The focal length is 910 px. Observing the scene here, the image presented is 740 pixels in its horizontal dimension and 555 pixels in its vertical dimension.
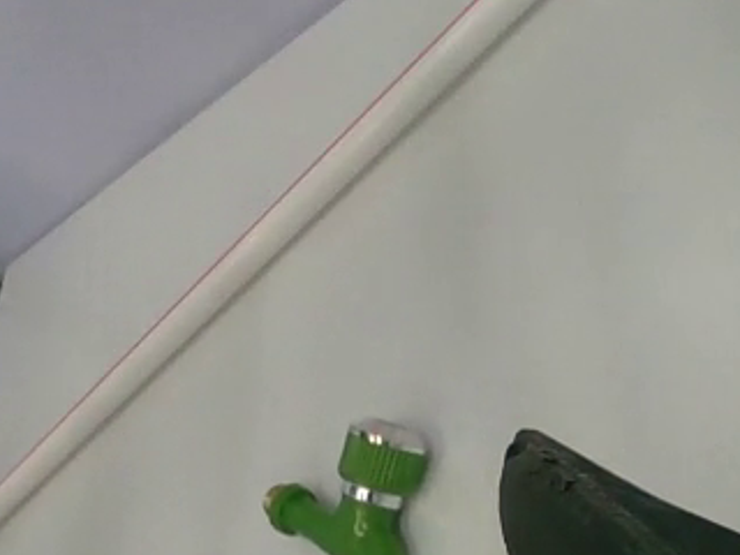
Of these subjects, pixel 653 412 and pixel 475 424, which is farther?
pixel 475 424

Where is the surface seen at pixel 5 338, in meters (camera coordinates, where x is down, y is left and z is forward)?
(0.064, 0.387, 0.922)

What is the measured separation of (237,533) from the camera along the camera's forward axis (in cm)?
51.0

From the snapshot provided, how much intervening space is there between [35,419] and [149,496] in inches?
9.30

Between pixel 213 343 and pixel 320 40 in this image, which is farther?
pixel 320 40

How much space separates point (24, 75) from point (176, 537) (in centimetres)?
43.6

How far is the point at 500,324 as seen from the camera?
43.9cm

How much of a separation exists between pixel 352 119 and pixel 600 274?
0.808 ft

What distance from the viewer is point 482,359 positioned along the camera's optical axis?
438 millimetres

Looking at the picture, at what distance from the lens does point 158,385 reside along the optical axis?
0.65 m

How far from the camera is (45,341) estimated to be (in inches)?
32.98

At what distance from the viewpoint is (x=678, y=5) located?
1.468 ft

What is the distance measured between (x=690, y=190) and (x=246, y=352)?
0.29m

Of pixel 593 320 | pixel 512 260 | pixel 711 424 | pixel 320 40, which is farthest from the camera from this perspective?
pixel 320 40

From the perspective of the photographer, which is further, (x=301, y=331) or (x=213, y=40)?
(x=213, y=40)

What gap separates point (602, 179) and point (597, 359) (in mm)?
90

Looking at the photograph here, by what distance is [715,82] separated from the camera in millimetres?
413

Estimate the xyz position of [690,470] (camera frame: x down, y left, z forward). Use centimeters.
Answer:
(7.1, -11.6, 34.3)

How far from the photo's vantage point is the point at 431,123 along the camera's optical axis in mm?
548

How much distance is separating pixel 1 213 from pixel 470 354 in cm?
66.6

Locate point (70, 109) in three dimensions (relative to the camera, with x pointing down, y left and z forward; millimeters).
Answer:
(-151, 269, 798)

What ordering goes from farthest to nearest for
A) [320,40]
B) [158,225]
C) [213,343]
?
[158,225]
[320,40]
[213,343]

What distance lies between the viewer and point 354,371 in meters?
0.50
